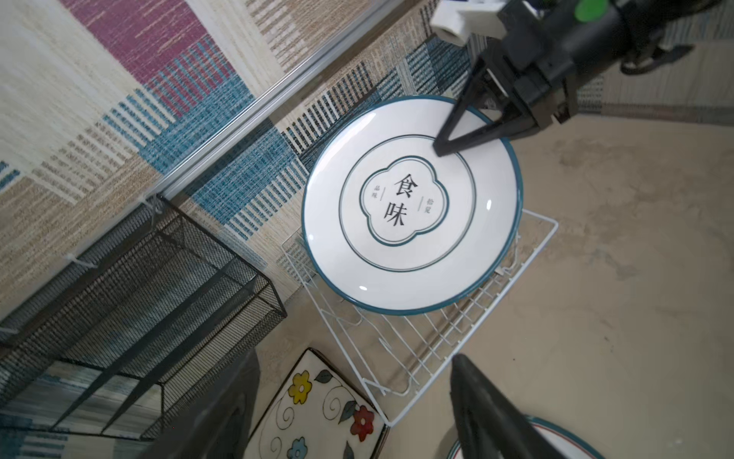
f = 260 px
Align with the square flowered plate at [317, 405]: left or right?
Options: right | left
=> left
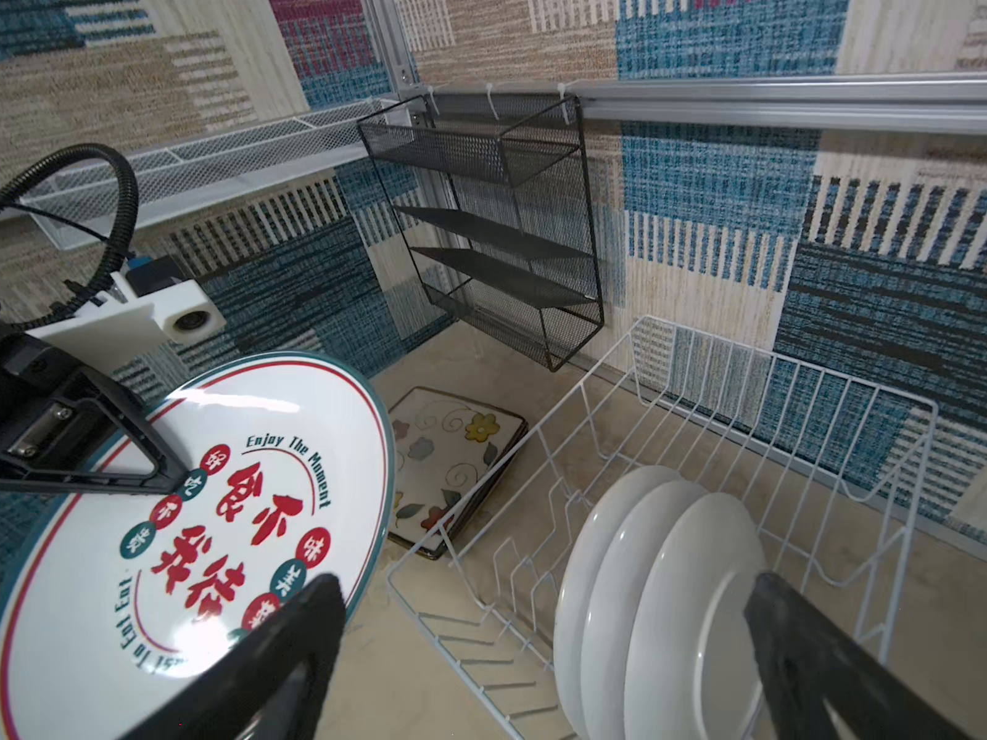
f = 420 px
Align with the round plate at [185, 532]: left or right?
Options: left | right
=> left
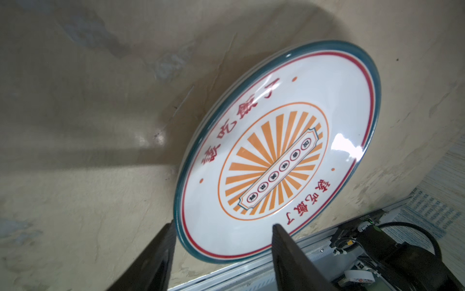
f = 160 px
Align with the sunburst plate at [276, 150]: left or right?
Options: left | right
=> right
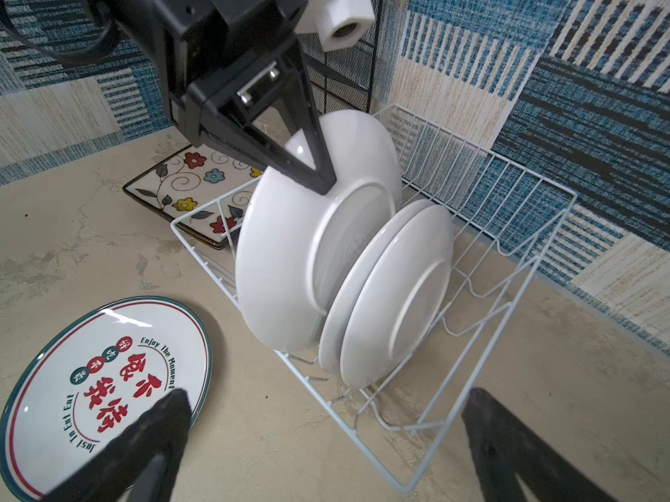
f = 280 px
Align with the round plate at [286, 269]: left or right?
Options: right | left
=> left
